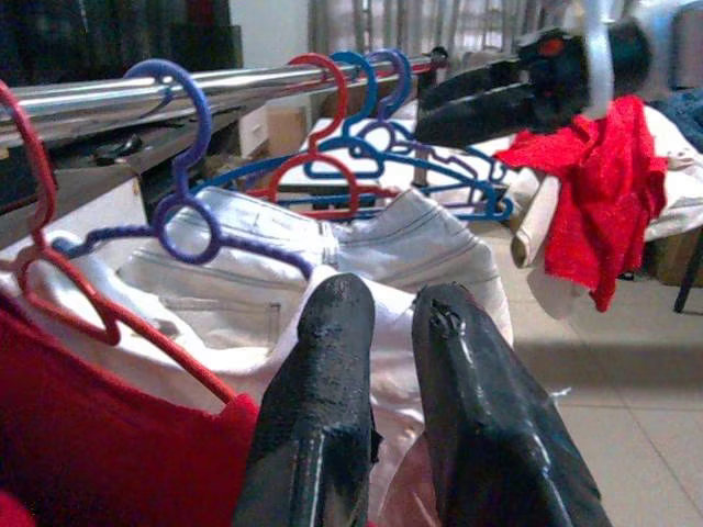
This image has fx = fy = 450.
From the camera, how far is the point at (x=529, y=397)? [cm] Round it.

Approximately 6 cm

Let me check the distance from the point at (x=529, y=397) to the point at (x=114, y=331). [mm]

Approximately 208 mm

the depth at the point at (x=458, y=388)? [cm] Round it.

Approximately 6 cm

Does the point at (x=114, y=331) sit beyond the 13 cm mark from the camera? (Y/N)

Y

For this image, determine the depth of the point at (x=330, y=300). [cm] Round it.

Approximately 8 cm

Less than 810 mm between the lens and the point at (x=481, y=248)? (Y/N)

Y

